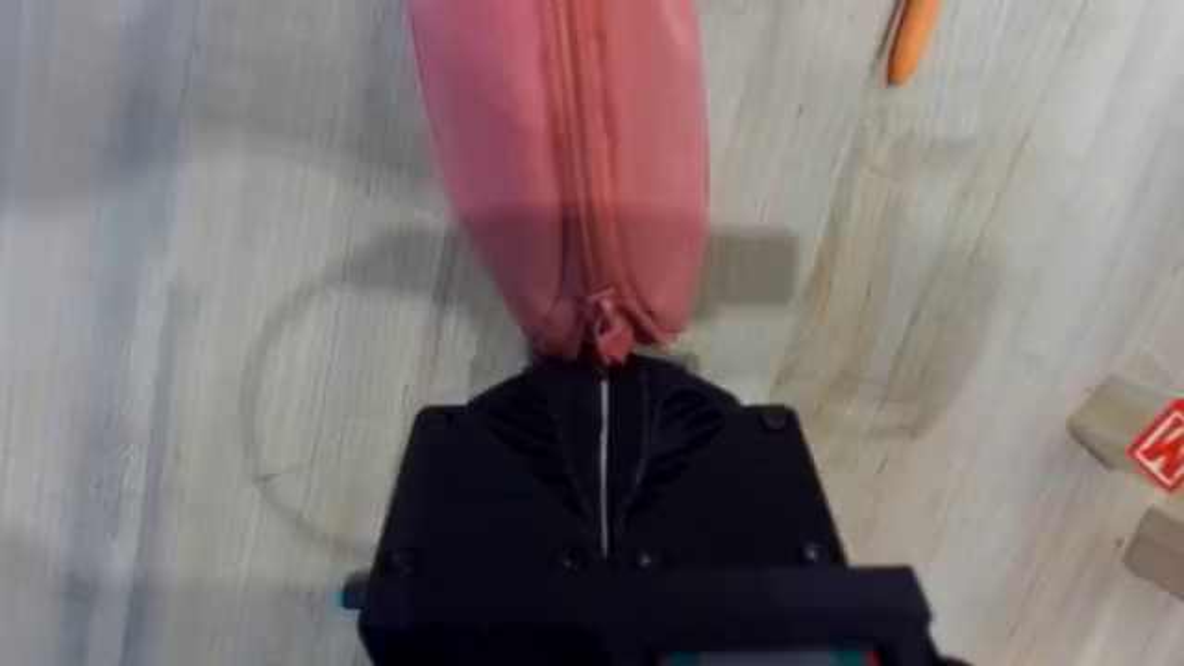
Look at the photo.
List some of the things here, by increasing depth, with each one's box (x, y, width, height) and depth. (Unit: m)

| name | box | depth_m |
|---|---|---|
| orange marker | [888, 0, 52, 85] | 0.238 |
| wooden block | [1067, 376, 108, 107] | 0.269 |

